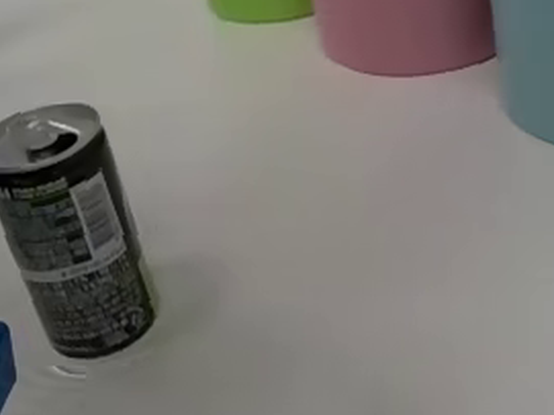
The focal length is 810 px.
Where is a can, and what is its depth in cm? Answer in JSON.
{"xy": [70, 234], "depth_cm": 32.4}
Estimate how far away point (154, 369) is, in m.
0.35
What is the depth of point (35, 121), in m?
0.34
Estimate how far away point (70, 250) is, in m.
0.33
